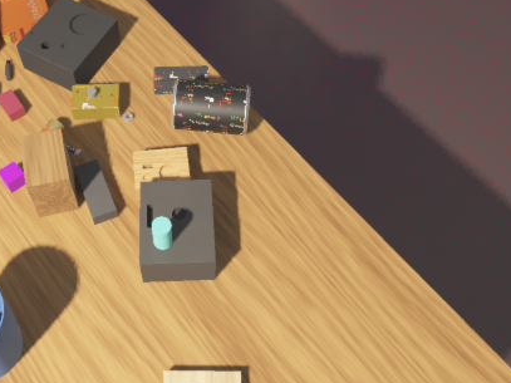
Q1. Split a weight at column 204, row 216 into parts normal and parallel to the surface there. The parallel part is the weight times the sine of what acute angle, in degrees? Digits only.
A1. 0

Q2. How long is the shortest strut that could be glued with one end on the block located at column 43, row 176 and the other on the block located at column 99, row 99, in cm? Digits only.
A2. 7.3

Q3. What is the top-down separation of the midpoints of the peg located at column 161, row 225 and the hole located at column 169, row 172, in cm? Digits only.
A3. 11.7

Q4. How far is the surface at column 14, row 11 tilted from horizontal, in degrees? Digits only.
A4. 90

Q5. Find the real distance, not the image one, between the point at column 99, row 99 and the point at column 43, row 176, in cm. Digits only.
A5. 18.2

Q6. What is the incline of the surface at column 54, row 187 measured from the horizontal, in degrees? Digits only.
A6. 88

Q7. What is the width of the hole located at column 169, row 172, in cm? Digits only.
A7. 3.0

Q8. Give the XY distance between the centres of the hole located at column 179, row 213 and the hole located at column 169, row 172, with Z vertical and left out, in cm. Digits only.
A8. 8.0

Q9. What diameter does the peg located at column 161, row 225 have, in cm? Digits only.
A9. 2.4

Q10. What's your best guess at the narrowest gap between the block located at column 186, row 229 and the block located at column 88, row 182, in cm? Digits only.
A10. 3.4

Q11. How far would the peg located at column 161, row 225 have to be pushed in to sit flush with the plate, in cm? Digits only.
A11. 4.6

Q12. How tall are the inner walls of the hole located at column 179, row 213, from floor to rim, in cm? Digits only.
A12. 0.8

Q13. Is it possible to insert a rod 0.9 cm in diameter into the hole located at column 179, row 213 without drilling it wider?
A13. yes

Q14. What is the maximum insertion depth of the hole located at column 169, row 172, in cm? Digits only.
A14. 0.6

